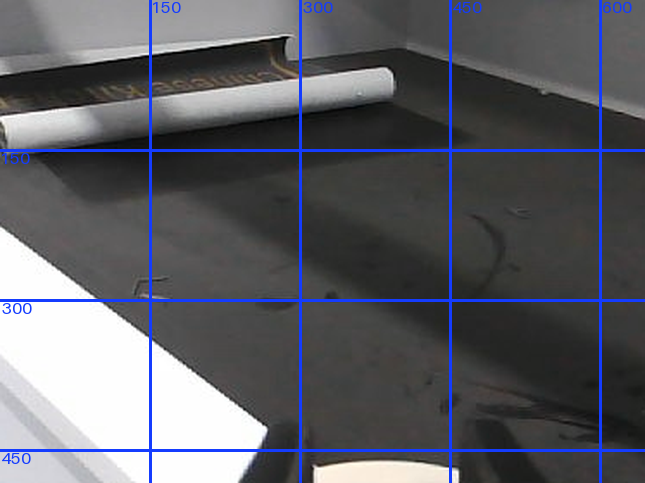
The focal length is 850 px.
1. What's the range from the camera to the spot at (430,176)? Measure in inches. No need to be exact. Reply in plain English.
It's 30 in away.
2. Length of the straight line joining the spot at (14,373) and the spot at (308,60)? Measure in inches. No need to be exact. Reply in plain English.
About 31 in.
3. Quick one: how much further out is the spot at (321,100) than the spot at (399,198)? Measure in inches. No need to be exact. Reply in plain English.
It's 7 in farther away.
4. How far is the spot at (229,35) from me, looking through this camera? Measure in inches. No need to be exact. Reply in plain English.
Around 42 in.
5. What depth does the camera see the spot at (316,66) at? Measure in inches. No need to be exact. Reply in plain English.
About 44 in.
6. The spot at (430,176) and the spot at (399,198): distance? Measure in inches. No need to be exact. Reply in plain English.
It comes to 3 in.
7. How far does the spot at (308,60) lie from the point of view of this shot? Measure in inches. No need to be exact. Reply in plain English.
Its depth is about 45 in.
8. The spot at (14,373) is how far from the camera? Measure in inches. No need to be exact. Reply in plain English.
I'd say 17 in.
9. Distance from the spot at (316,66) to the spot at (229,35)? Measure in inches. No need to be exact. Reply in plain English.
It comes to 5 in.
